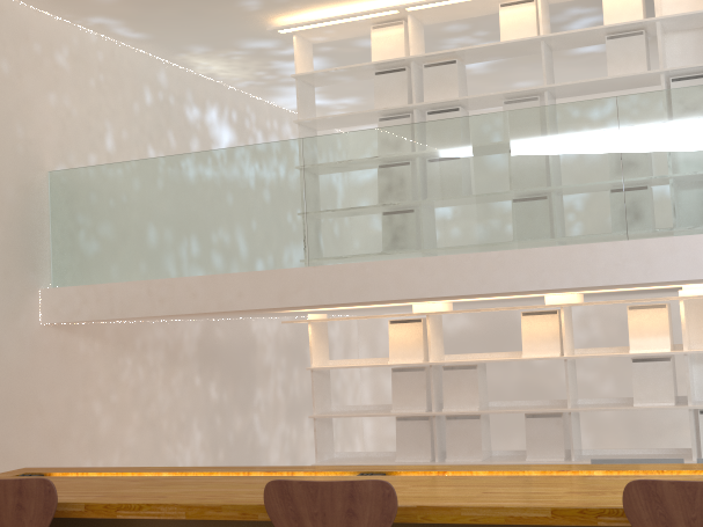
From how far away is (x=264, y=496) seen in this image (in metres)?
2.85

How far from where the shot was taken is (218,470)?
149 inches

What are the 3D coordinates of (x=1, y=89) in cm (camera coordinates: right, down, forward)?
(-217, -108, 637)

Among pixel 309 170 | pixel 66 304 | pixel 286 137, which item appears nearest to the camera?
pixel 309 170

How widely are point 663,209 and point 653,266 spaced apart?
0.32 m

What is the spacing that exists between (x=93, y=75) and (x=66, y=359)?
201 cm

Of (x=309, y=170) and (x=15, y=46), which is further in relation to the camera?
(x=15, y=46)

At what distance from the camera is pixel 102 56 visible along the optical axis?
7.38m

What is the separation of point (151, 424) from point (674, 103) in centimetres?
442

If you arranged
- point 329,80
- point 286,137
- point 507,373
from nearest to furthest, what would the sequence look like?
point 329,80 → point 286,137 → point 507,373

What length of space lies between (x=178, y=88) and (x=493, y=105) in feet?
8.96

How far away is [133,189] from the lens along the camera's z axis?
6458 mm

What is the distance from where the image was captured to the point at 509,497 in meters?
2.86

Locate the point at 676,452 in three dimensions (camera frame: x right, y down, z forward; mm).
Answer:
(2065, 1197, 6518)

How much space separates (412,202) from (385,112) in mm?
1478

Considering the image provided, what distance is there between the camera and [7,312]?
6280 millimetres

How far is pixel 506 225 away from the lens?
5.54m

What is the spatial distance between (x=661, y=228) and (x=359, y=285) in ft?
5.42

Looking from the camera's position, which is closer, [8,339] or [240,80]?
[8,339]

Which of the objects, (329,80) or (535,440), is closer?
(535,440)

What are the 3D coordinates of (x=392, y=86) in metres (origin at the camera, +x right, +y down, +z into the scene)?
(0.28, -1.23, 7.08)

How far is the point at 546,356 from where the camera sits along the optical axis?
6556 mm

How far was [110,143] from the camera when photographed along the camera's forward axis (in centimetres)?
739
